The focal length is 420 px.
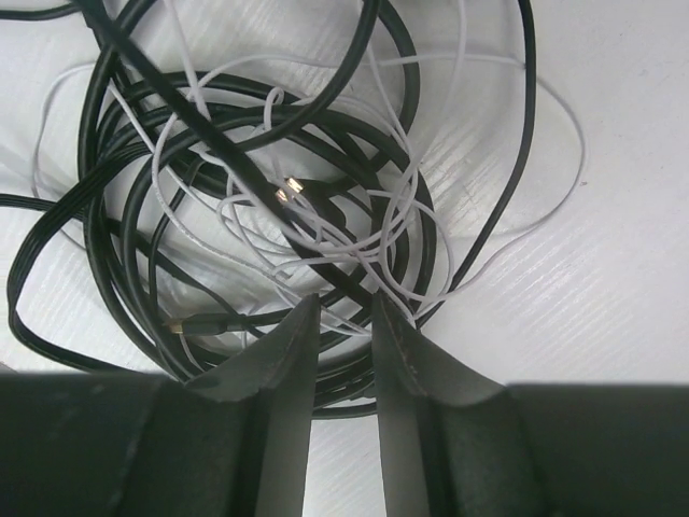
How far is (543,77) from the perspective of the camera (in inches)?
5.98

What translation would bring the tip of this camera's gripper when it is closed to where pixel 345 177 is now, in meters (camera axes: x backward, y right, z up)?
(-0.017, 0.001, 0.052)

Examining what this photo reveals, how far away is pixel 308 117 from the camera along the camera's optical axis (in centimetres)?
13.6

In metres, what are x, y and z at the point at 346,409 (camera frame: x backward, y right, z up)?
(-0.202, 0.000, -0.070)

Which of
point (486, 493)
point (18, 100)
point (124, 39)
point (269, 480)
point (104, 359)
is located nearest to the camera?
point (486, 493)

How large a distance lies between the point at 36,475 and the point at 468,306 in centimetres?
17.8

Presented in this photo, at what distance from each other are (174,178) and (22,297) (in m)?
0.12

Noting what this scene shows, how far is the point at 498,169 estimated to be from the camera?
16.6 centimetres

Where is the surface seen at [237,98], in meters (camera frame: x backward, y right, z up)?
(-0.158, -0.041, 0.063)

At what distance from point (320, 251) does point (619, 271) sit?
13.0cm

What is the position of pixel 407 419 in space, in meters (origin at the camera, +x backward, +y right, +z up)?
(-0.066, 0.010, -0.024)

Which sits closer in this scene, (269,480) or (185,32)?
(269,480)

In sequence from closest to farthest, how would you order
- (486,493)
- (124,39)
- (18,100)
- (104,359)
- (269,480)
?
1. (486,493)
2. (269,480)
3. (124,39)
4. (18,100)
5. (104,359)

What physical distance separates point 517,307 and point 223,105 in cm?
14.9

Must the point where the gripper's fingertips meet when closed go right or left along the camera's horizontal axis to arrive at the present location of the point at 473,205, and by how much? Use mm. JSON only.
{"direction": "right", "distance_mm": 53}

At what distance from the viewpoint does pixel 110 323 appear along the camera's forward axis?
0.673 feet

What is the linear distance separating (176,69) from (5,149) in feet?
0.27

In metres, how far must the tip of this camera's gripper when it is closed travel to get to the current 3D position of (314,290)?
0.04

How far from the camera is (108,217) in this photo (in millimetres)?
181

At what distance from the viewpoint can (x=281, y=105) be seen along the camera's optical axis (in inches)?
5.64

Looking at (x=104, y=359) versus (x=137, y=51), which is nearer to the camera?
(x=137, y=51)

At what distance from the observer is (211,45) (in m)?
0.15

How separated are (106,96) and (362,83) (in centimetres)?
9.9

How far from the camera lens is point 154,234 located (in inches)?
7.06

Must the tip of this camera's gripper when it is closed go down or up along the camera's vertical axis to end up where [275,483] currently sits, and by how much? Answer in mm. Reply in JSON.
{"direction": "down", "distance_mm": 19}

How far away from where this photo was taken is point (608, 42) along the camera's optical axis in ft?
0.48
